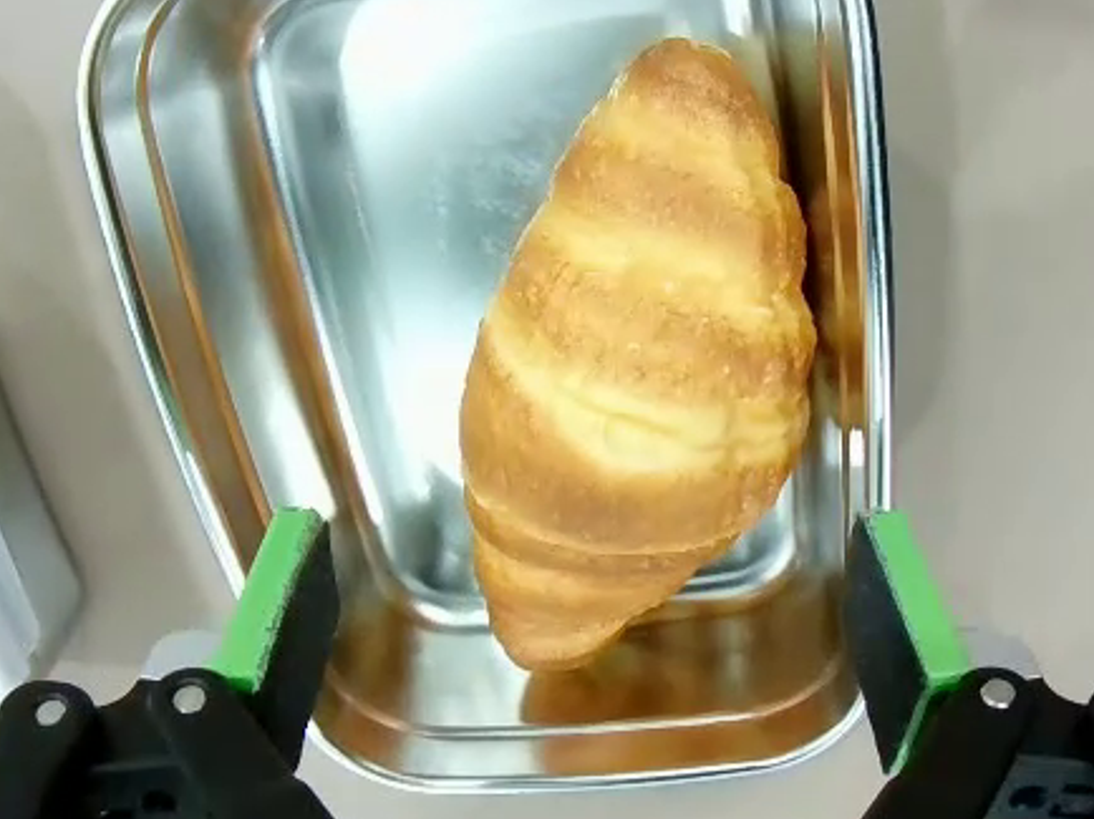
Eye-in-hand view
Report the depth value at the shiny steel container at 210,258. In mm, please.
165 millimeters
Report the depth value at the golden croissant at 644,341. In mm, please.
154 millimeters
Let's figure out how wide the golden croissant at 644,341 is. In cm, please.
6.3 centimeters
